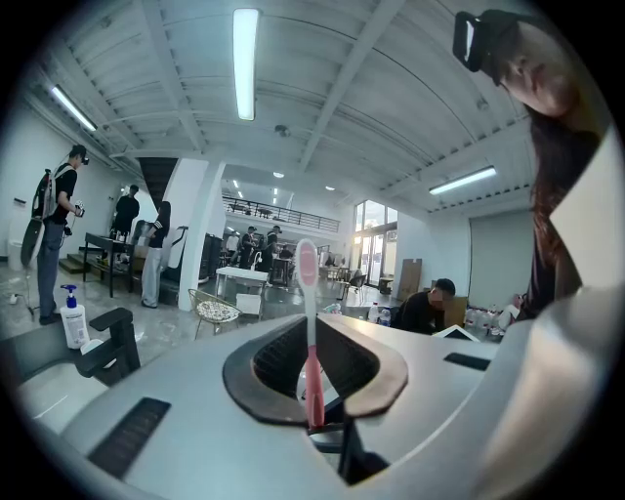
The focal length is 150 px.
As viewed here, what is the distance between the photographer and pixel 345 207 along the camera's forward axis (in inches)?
198.23

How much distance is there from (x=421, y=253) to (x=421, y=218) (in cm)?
98.7

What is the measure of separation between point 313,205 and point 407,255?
3.381m

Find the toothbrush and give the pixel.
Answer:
(310,342)

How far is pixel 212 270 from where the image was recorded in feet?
9.643

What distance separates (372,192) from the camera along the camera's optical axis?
293.8cm

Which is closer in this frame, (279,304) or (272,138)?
(272,138)

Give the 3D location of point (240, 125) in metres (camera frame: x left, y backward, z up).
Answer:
(1.010, -1.670, 1.756)

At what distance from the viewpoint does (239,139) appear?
1962 mm

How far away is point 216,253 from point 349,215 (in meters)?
4.437

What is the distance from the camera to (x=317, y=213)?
4.862 m

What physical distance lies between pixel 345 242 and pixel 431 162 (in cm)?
350.8

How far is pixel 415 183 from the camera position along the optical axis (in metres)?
2.199

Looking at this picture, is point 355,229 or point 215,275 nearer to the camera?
point 215,275

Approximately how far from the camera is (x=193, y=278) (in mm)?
1903

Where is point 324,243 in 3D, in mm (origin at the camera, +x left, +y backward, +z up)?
(-482, -4832, 68)

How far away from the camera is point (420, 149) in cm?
160.1

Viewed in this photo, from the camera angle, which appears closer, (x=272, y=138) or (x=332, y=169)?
(x=272, y=138)
